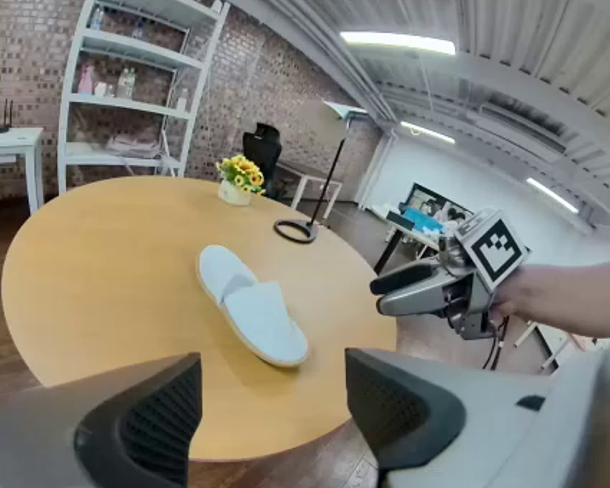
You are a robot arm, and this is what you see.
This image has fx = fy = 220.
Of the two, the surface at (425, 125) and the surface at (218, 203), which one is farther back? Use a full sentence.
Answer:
Of the two, the surface at (425, 125) and the surface at (218, 203), the farther is the surface at (425, 125).
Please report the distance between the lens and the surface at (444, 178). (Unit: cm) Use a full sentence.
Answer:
Relative to the camera, the surface at (444, 178) sits at a depth of 586cm.
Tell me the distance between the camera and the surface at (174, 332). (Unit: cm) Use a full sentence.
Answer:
The depth of the surface at (174, 332) is 28cm.
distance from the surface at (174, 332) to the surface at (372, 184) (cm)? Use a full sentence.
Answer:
The distance from the surface at (174, 332) to the surface at (372, 184) is 739cm.
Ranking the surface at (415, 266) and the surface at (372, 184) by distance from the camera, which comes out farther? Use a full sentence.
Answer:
Of the surface at (415, 266) and the surface at (372, 184), the camera is farther from the surface at (372, 184).
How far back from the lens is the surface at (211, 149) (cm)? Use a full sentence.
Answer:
The surface at (211, 149) appears at a camera distance of 261cm.
